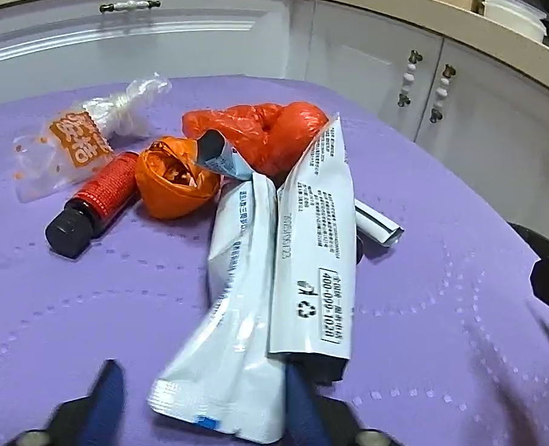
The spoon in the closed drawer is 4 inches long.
Q1. Let me know the depth of point <454, 238>. [inches]
A1. 9.2

Q2. What's the z-distance of the white pouch at <234, 345> from the camera? [inches]
A2. 4.4

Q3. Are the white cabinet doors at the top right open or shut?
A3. The cabinet doors are shut.

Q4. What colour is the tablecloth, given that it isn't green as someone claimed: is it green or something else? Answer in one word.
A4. Purple

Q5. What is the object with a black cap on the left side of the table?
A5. A small red bottle

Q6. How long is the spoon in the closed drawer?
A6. The spoon is 4 inches long.

